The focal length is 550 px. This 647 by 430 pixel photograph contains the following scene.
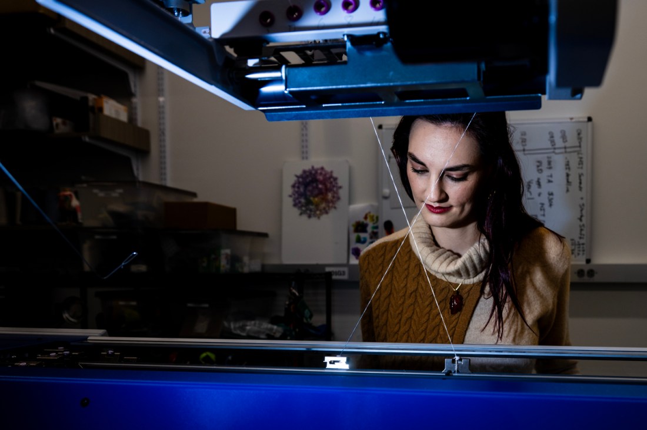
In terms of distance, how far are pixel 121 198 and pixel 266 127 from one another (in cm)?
66

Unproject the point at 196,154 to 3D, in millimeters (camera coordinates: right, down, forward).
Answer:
(-562, -266, 2420)

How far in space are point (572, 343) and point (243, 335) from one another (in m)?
1.15

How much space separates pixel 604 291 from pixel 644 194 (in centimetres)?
38

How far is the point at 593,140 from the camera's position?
2041mm

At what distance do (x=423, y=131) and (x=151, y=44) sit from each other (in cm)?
70

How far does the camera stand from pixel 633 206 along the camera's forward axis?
2023mm

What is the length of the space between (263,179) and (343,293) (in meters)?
0.59

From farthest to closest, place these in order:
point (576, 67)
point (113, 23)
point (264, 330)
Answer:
point (264, 330) → point (113, 23) → point (576, 67)

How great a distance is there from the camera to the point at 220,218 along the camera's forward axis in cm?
218

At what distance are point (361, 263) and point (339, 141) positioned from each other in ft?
3.08

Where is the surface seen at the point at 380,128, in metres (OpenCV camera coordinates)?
(0.23, -0.35, 2.18)

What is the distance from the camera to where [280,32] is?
0.67 m

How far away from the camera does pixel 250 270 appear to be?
2232 mm

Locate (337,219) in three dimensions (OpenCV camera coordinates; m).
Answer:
(0.06, 0.02, 2.19)

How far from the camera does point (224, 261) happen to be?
213 cm

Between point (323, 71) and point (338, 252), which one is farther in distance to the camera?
point (338, 252)

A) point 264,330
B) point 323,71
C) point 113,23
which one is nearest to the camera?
point 113,23

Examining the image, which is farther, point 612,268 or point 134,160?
point 134,160

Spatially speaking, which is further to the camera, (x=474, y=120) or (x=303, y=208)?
(x=303, y=208)

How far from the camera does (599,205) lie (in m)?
2.04

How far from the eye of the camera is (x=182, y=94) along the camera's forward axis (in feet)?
8.04

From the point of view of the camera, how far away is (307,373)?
0.73 m
